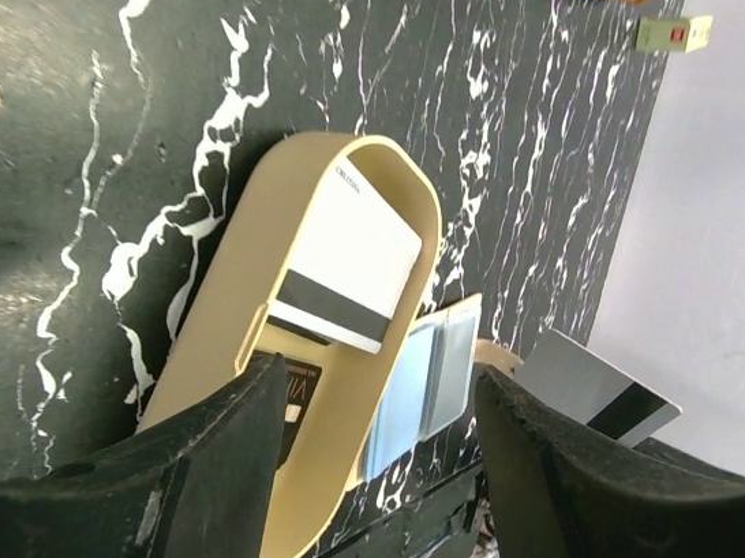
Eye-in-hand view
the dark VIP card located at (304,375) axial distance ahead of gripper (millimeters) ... 60
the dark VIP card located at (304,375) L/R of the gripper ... left
